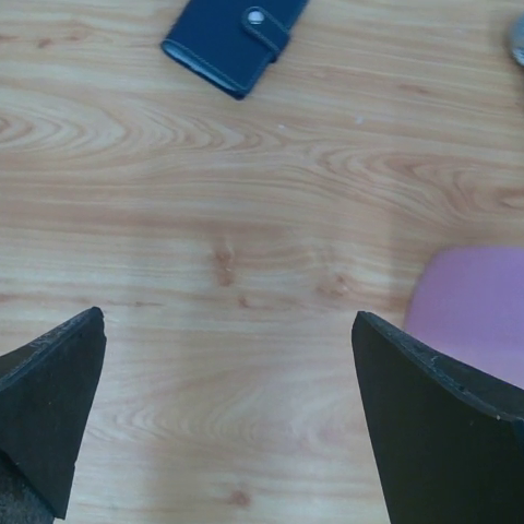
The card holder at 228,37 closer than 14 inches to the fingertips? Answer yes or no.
Yes.
